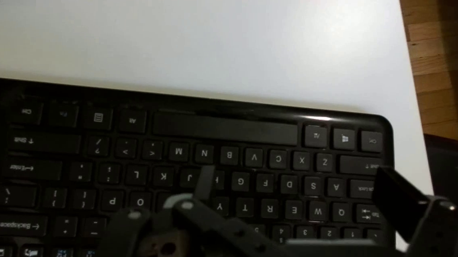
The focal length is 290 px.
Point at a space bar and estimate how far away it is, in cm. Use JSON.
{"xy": [175, 124], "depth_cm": 22.0}
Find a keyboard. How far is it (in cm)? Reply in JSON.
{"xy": [91, 151], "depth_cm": 20.9}
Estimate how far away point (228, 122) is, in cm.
22.5
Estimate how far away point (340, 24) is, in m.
0.261
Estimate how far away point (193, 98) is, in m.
0.228
